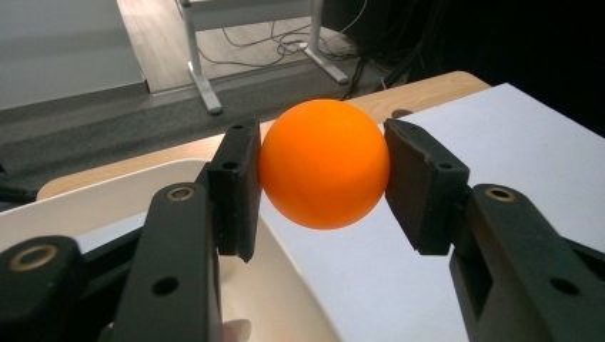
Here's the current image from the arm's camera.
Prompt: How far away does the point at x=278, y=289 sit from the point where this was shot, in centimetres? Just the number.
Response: 20.3

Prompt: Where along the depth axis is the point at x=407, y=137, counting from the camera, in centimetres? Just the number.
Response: 10.0

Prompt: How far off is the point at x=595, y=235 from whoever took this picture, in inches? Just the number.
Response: 14.8

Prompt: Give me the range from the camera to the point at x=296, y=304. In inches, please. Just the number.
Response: 7.0

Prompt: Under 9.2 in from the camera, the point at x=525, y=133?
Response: No

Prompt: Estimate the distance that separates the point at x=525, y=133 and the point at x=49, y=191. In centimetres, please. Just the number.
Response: 70.2

